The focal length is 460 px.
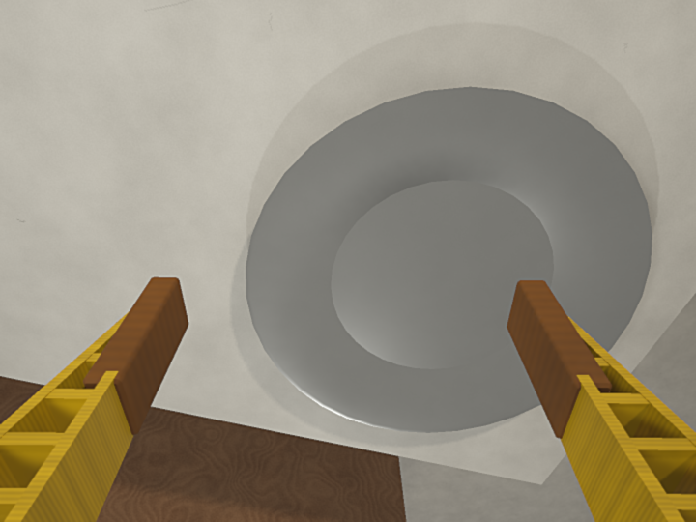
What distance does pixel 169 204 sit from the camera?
0.946 feet

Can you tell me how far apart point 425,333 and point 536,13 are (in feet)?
0.681

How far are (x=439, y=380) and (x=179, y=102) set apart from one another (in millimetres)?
261

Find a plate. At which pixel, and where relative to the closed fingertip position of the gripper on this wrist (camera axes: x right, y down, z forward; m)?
(442,254), offset (0.062, -0.013, 0.205)

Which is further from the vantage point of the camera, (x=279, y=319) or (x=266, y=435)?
(x=266, y=435)

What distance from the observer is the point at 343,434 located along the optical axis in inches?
15.41

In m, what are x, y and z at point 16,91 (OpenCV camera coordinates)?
(-0.183, -0.094, 0.255)

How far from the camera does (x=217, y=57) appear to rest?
0.811ft

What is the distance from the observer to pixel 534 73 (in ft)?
0.827

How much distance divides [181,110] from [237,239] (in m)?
0.084

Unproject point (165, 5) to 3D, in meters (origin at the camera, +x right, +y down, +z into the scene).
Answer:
(-0.093, -0.130, 0.235)

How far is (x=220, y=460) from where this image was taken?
2.358ft

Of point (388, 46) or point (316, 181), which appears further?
point (316, 181)

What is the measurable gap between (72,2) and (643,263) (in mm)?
356

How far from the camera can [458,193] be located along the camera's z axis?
28.2 cm

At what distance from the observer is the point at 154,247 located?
30.3 centimetres

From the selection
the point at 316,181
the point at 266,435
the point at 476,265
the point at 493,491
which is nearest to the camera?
the point at 316,181

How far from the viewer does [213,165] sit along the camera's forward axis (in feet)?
0.907
